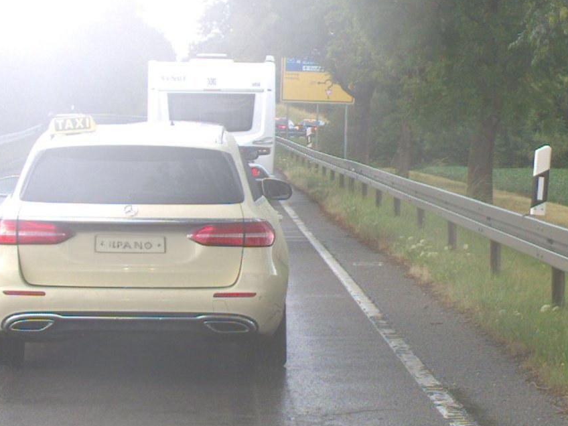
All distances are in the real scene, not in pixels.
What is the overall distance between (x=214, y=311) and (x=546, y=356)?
2706 mm

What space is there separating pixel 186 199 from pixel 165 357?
884 mm

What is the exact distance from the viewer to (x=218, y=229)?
12.8 metres

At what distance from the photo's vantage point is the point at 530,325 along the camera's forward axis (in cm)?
1573

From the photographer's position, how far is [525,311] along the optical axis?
17012mm

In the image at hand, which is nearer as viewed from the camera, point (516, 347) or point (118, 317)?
point (118, 317)

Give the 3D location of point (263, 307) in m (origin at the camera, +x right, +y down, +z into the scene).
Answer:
(-0.11, 0.52, 12.77)

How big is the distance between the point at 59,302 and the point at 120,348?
478mm

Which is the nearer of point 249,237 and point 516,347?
point 249,237

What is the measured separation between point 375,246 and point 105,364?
14641 millimetres

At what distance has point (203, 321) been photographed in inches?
501

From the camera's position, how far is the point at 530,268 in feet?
72.2

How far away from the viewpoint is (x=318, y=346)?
1544cm

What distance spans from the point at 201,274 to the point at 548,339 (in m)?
2.83

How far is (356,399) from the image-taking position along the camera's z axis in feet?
42.1

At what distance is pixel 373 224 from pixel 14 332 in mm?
19234

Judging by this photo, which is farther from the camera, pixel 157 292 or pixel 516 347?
pixel 516 347

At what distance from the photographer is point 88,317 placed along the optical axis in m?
12.7

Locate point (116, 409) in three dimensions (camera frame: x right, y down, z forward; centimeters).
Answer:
(-91, 106, 1250)

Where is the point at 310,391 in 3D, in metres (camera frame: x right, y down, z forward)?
(0.15, 1.00, 12.97)

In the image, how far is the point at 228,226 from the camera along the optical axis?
42.1 ft
